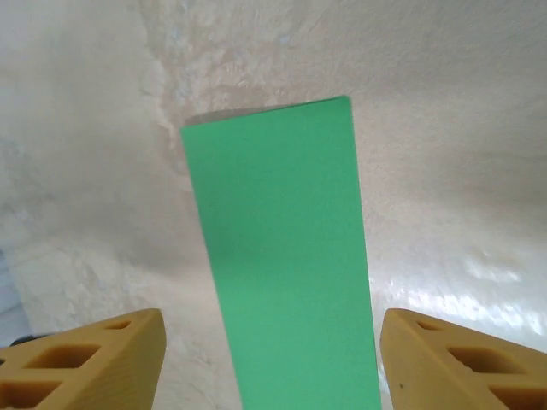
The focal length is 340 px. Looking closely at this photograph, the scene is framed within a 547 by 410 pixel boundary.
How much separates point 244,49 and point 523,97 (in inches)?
4.23

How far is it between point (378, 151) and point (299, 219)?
0.05 meters

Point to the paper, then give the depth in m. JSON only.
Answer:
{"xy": [282, 248], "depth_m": 0.171}

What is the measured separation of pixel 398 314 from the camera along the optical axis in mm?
86

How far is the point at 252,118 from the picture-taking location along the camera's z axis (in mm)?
159

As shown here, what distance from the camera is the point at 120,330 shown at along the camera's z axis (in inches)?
3.02

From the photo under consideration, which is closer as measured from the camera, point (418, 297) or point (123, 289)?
point (418, 297)

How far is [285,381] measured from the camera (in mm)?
201

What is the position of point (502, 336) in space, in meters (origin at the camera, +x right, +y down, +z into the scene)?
(0.083, 0.048, 0.120)

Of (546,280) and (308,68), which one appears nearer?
(546,280)

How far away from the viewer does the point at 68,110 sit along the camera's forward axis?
0.27 meters

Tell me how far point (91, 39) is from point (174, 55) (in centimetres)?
8.3

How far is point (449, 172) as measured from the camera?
11.5 centimetres

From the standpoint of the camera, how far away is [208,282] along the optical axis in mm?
219

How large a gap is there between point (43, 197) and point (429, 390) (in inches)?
15.87

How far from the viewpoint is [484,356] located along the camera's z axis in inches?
2.82

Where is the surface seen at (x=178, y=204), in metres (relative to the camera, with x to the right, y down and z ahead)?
(-0.059, 0.001, 0.214)
